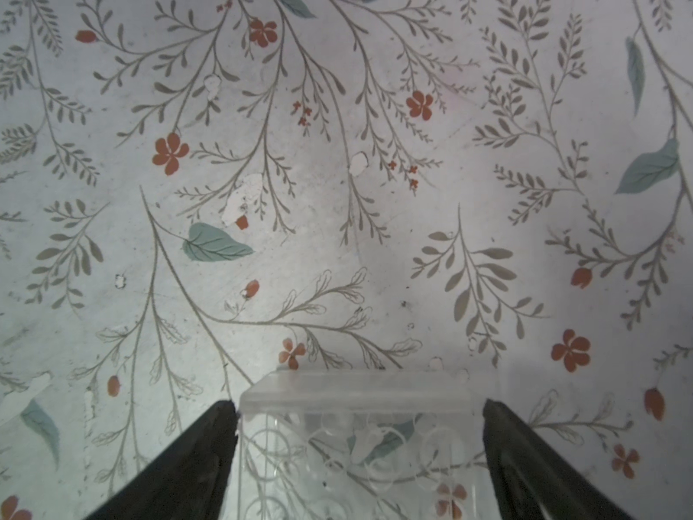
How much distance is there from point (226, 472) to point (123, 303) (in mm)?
91

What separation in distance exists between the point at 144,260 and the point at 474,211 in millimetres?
157

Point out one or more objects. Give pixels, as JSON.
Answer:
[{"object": "see-through plastic tube holder", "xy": [352, 454]}]

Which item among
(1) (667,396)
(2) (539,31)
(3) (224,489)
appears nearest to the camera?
(3) (224,489)

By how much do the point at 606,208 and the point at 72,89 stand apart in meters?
0.271

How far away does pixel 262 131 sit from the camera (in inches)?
5.72

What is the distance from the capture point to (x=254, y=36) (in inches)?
5.98

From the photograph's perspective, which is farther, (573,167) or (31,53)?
(31,53)

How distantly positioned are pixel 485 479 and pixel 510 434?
0.201 feet

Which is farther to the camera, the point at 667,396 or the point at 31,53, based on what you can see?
the point at 31,53

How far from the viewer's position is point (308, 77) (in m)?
0.147

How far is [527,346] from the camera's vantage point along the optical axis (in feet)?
0.415

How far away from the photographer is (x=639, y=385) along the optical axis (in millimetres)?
122

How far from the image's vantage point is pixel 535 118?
5.44 inches

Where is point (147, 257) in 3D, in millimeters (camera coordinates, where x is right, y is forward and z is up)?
(-93, 141, 2)

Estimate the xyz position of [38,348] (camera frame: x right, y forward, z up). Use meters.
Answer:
(-0.139, 0.139, -0.037)

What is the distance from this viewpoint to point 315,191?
0.140 metres

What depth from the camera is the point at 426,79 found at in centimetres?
14.4
